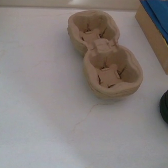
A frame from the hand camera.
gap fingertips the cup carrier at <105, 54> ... 31.7 centimetres
